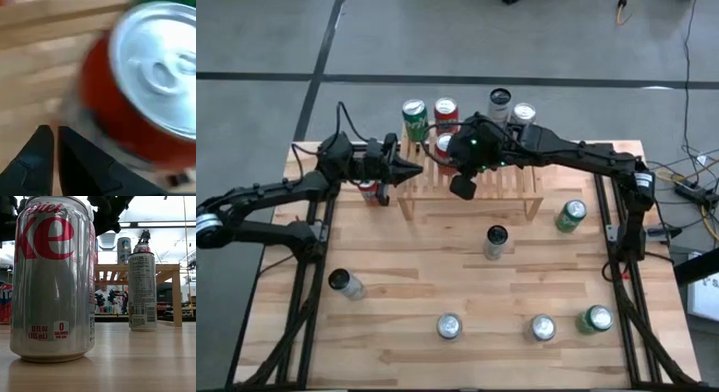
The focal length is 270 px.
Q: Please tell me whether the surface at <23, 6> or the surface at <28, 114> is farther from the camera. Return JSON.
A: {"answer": "surface at <23, 6>"}
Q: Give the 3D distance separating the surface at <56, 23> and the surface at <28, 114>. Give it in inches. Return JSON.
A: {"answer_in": 3.6}
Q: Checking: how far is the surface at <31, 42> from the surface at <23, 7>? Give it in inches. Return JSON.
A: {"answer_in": 1.5}
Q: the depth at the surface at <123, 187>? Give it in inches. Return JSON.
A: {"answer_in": 2.5}
